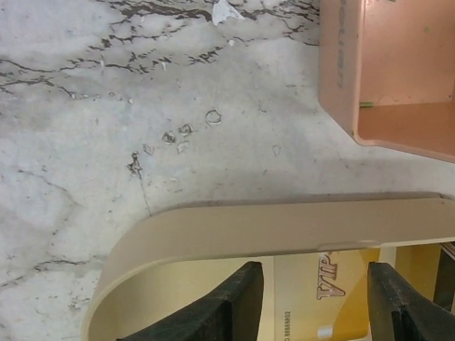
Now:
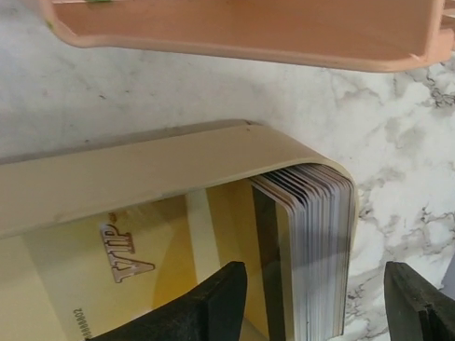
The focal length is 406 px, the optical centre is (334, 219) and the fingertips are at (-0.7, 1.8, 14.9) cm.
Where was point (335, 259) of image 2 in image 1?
out of view
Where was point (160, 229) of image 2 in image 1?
[357, 267]
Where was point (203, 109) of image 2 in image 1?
[410, 181]
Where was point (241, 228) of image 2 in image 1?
[416, 280]
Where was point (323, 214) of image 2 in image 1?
out of view
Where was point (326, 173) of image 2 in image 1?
out of view
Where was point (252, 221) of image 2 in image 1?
[433, 277]
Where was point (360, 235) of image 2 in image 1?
out of view
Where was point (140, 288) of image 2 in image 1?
[330, 307]
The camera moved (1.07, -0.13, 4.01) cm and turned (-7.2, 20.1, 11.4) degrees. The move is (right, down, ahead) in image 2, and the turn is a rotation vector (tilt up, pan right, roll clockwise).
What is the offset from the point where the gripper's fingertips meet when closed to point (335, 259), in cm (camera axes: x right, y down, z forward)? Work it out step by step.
Same point in image 1: out of view, so can't triangulate
Estimated depth ≈ 15.4 cm
Right of the camera = (x − centre x) × depth / focal length = (335 − 334) × 15.4 / 406 = 0.0 cm
Down from the camera = (y − centre y) × depth / focal length = (259 − 219) × 15.4 / 406 = 1.5 cm
From the fingertips = (right, down, depth) − fingertips = (0.0, 1.5, 15.4) − (-0.7, 1.8, 14.9) = (0.7, -0.3, 0.5) cm
Is that point where the fingertips would close? maybe
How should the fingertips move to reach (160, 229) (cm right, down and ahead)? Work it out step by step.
Same point in image 1: (357, 267)
Lens distortion: small
Without the rotation = (357, 267) rotated by (7.2, -20.1, -11.4) degrees = (216, 225)
Shift in x = 216 − 160 = 56 px
Pixels from centre = 216 − 334 = -118 px
Depth = (focal length × move right − pixels from centre × move ahead) / shift = (406 × 1.07 − (-118) × 4.01) / 56 = (434.42 − (-473.18)) / 56 = 907.6 / 56 = 16.2 cm
Right of the camera = (x − centre x) × depth / focal length = (160 − 334) × 16.2 / 406 = -6.9 cm
Down from the camera = (y − centre y) × depth / focal length = (229 − 219) × 16.2 / 406 = 0.4 cm
From the fingertips = (right, down, depth) − fingertips = (-6.9, 0.4, 16.2) − (-0.7, 1.8, 14.9) = (-6.2, -1.4, 1.3) cm
Is that point where the fingertips would close? no
